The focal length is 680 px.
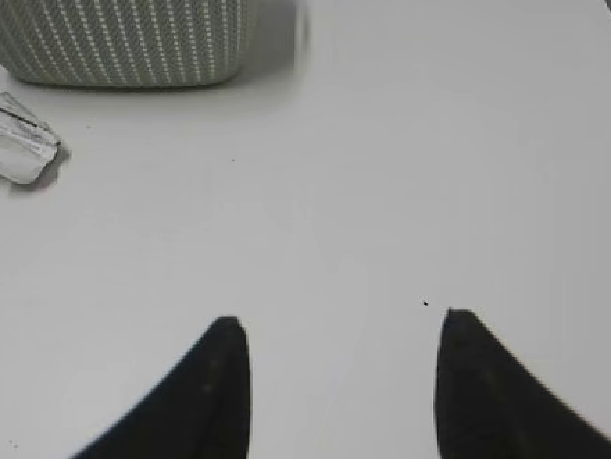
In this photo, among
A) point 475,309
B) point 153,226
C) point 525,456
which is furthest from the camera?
point 153,226

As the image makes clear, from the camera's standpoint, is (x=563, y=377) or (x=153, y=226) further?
(x=153, y=226)

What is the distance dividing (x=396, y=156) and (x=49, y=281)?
8.99 inches

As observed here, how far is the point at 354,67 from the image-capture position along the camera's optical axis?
518 mm

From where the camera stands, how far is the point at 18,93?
0.506 m

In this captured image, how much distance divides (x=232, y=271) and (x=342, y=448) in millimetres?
122

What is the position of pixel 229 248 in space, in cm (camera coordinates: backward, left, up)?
(-41.4, 4.5, -1.1)

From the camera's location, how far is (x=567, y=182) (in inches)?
17.28

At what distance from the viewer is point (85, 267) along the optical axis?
16.11 inches

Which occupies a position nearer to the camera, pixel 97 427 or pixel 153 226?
pixel 97 427

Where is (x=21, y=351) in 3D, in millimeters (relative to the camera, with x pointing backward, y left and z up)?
(-377, 150, -65)

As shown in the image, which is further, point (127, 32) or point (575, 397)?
point (127, 32)

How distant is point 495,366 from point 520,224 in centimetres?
34.1

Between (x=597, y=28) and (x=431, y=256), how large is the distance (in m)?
0.277

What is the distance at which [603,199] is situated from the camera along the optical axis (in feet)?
1.408

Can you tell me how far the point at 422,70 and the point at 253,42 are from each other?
0.443 feet

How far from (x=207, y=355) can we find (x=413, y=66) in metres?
0.451

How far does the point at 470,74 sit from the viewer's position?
509mm

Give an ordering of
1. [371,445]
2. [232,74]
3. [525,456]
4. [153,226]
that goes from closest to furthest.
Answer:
[525,456] → [371,445] → [153,226] → [232,74]

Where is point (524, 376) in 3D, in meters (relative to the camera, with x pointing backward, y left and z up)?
(-0.094, -0.031, -0.021)

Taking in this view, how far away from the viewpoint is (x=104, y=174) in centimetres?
45.4

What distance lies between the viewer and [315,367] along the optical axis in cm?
36.4

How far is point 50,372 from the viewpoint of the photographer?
369 millimetres
